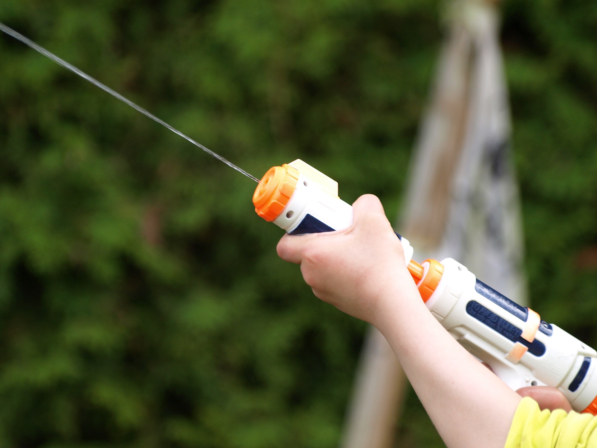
(1) How far back from the lens is the orange nozzle cap seen at (275, 191)? Roughly is fine.
Solution: 54 cm
(2) In the actual world, the orange nozzle cap seen at (275, 191) is how far from the orange plastic band seen at (526, 336)? Roughly is fine.
Solution: 21 cm
(3) Estimate the true distance between the spot at pixel (513, 330) and the spot at pixel (390, 258). Roughly is fine.
Solution: 12 cm
(4) What's the camera's distance to the orange plastic band seen at (526, 336)? Roughly is fine.
Solution: 57 cm
(5) Can you estimate how far the spot at pixel (366, 282) is from the spot at pixel (415, 321)? Roughly is fine.
Solution: 4 cm
